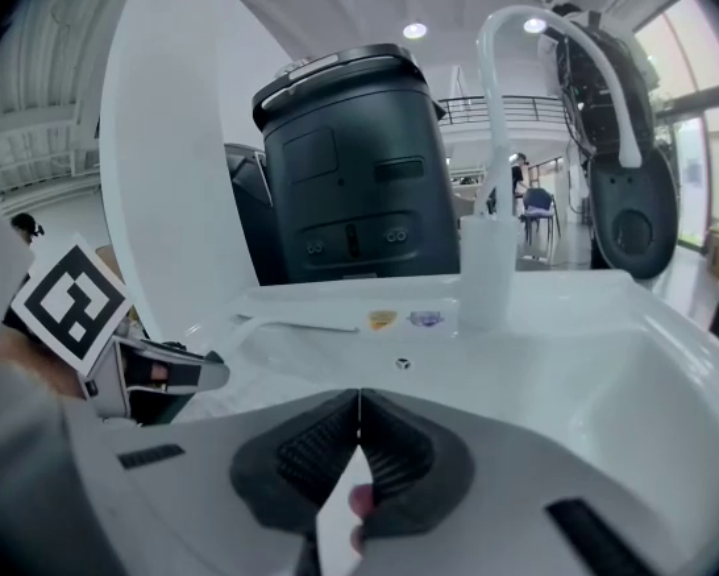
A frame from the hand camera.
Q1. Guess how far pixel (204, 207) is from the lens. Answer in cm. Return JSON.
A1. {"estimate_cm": 32}

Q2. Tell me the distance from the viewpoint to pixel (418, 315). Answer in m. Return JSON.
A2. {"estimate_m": 0.24}

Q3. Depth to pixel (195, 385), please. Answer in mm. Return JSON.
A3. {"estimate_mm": 133}

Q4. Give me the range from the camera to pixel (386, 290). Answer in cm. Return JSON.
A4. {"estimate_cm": 28}

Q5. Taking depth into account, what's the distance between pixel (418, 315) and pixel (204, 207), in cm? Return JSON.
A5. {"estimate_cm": 44}

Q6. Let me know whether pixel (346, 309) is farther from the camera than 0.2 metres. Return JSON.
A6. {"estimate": true}

